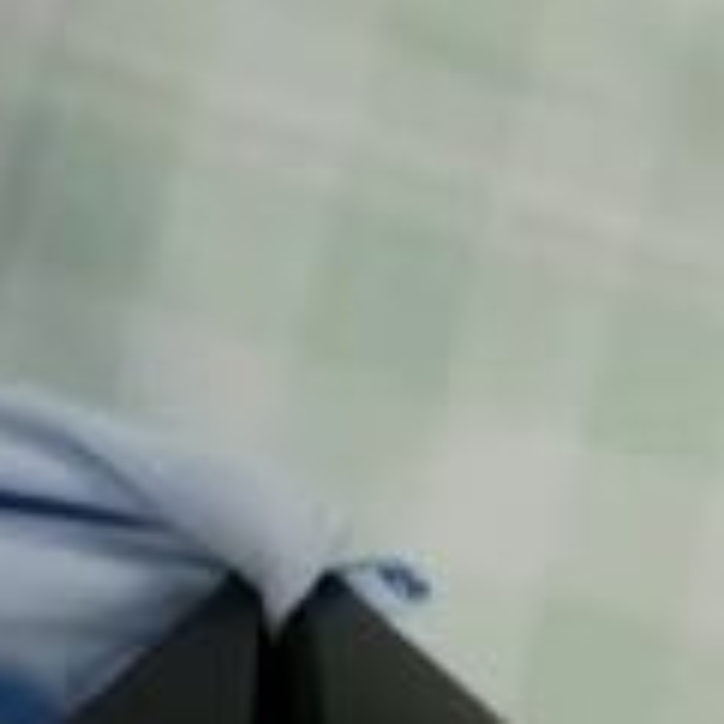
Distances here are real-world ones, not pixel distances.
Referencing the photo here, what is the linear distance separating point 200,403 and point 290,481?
0.030 meters

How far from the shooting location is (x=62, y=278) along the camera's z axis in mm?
328

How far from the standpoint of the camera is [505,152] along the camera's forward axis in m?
0.356

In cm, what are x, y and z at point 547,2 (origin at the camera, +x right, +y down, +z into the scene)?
(4.8, -9.3, 35.7)

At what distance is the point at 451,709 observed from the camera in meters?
0.146

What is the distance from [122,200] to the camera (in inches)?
13.04

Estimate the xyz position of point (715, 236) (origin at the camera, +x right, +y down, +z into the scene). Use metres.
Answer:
(0.093, -0.033, 0.371)

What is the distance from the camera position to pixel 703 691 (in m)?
0.373

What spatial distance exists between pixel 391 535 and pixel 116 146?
119 millimetres

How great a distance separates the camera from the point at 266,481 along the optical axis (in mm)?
338

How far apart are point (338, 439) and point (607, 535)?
0.252ft

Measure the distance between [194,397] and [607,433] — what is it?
109 mm

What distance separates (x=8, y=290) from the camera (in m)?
0.324

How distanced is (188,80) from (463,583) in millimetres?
145

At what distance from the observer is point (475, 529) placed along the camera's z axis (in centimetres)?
35.6

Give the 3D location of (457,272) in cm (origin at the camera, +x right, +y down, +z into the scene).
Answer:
(2.4, -2.3, 35.4)

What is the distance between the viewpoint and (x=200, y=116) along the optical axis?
33.5 cm

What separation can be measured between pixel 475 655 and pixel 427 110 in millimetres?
140
